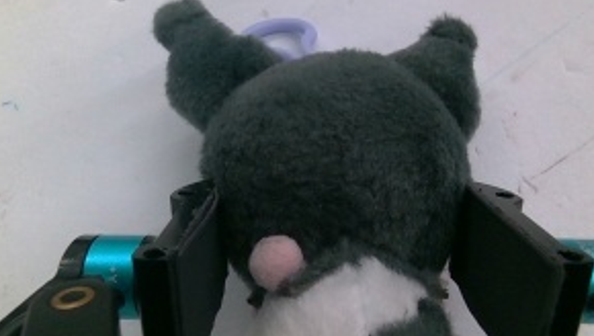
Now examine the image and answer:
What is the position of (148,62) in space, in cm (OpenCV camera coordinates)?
(-5.3, -3.8, 16.1)

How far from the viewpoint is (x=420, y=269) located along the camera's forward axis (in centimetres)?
7.8

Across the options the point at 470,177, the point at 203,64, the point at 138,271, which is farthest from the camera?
the point at 203,64

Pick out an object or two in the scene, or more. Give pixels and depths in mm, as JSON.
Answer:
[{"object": "small dark plush toy", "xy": [334, 171], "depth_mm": 83}]

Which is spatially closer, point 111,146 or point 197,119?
point 197,119

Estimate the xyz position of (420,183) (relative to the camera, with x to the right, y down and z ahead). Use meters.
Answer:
(0.024, 0.003, 0.086)

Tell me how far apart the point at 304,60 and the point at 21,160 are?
10.7 centimetres

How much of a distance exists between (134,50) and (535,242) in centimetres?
14.6

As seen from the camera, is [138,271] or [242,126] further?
[242,126]

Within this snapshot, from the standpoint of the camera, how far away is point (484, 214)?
8.2 centimetres

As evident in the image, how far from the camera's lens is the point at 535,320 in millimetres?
69

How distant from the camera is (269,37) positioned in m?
0.16

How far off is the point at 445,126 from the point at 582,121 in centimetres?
8.3

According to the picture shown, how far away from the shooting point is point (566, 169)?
5.42 inches

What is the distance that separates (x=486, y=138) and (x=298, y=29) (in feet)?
0.25

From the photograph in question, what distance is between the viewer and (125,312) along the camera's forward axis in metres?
0.07

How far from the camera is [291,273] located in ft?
0.26

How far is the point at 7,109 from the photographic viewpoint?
0.15m
